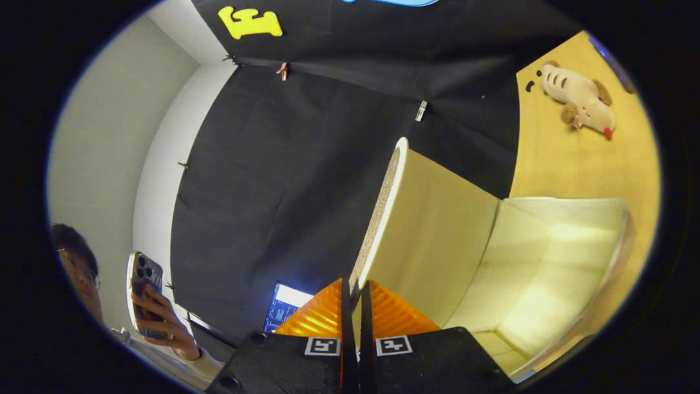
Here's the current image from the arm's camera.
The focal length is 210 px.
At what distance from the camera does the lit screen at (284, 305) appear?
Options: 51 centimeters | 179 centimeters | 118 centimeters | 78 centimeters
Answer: 78 centimeters
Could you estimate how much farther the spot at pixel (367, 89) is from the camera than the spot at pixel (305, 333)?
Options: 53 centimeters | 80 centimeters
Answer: 80 centimeters
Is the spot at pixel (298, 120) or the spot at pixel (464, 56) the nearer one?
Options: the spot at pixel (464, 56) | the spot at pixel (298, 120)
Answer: the spot at pixel (464, 56)
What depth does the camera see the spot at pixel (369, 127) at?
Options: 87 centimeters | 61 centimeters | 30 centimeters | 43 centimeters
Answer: 87 centimeters
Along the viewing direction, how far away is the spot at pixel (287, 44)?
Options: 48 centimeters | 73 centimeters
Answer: 73 centimeters
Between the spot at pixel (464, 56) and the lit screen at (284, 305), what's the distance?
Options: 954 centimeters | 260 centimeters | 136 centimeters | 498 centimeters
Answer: 136 centimeters
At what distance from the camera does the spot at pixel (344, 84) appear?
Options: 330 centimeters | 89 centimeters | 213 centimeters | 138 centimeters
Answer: 89 centimeters
